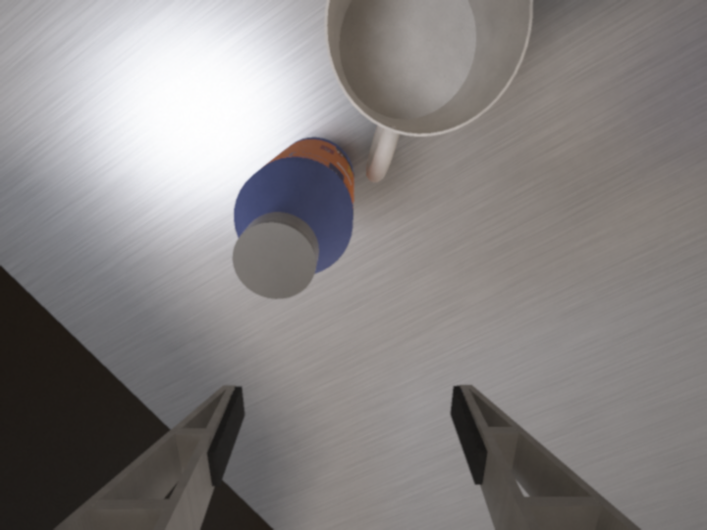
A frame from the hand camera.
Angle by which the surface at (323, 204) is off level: 64°
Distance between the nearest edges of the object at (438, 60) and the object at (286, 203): 9 mm
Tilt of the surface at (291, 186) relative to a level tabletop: 64°
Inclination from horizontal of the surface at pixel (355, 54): 0°
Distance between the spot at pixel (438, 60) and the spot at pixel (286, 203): 165 mm
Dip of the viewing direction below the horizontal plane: 66°
